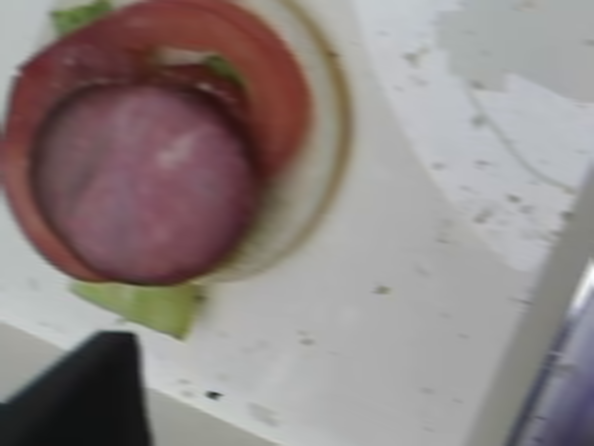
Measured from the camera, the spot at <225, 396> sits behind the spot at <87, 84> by 5.9 centimeters.
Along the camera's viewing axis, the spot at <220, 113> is 22.8 centimeters out.
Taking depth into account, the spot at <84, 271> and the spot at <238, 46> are 7.6 centimeters apart.
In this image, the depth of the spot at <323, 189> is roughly 24.6 centimeters.
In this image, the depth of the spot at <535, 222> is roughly 23.9 centimeters.
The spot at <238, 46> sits 22.6 centimeters from the camera.
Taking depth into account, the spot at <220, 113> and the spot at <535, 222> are 9.0 centimeters apart.
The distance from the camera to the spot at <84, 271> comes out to 25.2 centimeters.
